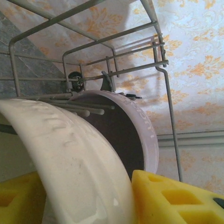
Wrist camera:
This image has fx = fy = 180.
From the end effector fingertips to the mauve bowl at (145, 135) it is 6 cm.
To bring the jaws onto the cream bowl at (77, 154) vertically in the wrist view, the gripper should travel 3 cm up.
